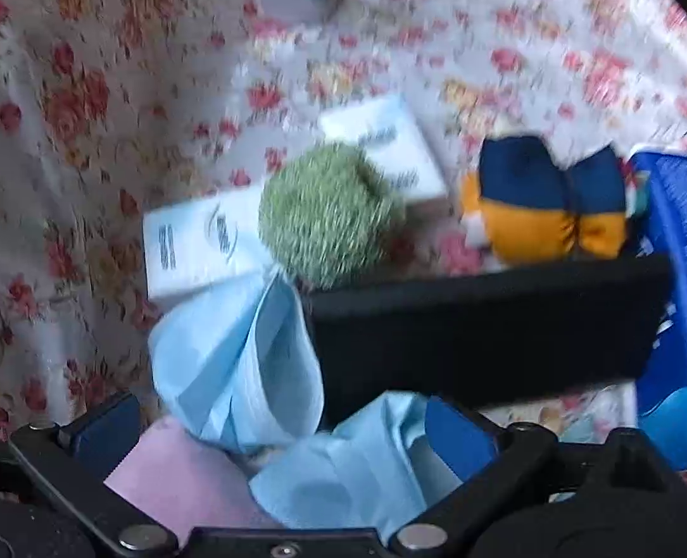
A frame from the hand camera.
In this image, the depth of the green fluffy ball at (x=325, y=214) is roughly 17.9cm.
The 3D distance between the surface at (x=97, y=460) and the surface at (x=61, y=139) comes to 17.4cm.
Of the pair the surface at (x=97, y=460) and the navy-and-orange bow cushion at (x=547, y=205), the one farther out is the navy-and-orange bow cushion at (x=547, y=205).
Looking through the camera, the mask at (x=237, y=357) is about 19.4cm away.
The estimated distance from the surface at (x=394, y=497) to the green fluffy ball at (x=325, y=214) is 10.7cm.
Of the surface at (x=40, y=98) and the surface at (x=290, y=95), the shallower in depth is the surface at (x=40, y=98).
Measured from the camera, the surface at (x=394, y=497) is 15.2cm away.
